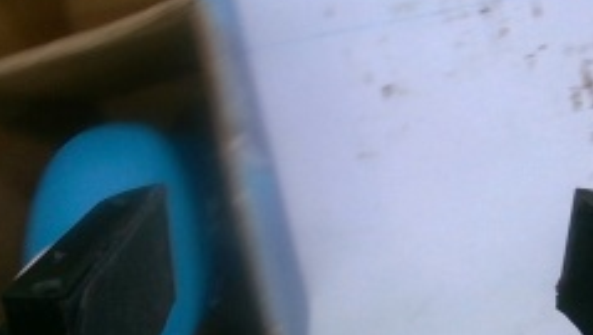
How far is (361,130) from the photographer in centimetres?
33.1

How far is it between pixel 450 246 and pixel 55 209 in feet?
0.78

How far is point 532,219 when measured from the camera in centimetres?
33.4

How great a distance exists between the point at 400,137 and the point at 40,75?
20.5 cm

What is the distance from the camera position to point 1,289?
0.19m

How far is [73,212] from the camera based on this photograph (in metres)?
0.18

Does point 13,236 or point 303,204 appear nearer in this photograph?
point 13,236

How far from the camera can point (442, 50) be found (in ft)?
1.08

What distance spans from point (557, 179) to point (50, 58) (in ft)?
0.95

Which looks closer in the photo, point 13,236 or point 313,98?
point 13,236

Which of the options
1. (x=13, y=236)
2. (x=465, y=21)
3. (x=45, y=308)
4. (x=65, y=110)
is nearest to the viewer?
(x=45, y=308)

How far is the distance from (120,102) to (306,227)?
0.14 metres

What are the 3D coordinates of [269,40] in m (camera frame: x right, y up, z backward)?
(-0.016, 0.076, -0.329)

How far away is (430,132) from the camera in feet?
1.09

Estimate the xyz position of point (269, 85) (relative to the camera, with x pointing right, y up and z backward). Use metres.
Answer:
(-0.016, 0.050, -0.330)

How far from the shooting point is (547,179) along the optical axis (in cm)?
33.2

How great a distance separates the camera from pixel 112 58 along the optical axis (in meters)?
0.21
